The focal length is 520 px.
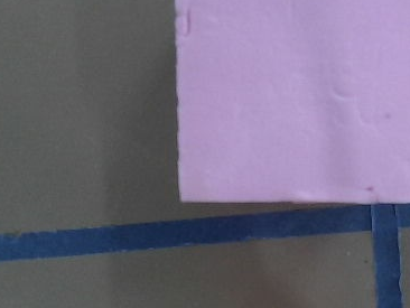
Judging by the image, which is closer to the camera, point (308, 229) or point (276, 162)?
point (276, 162)

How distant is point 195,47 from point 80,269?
100mm

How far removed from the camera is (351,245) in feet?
0.595

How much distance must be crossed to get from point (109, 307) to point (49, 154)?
5.8cm

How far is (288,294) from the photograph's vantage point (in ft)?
0.602

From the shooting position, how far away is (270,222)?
18.2 cm

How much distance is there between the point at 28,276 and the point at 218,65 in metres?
0.112

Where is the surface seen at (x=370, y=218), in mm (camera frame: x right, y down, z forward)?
(59, 23, 180)

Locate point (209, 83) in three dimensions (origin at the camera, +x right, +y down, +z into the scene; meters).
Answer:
(0.001, -0.017, 0.125)

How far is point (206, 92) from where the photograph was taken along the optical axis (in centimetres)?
12.5

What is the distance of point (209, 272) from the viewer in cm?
18.5

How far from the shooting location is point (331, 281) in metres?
0.182

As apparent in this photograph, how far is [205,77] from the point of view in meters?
0.125

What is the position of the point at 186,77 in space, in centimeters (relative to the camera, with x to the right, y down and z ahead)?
(-0.4, -1.8, 12.5)

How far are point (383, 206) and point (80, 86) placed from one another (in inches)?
4.47

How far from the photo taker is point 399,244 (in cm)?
18.0

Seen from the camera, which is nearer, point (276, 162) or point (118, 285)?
point (276, 162)

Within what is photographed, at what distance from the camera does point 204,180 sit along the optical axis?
12.6 centimetres

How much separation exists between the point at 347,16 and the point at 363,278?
0.331 feet

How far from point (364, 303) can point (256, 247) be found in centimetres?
4.5

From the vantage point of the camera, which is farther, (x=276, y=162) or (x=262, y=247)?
(x=262, y=247)
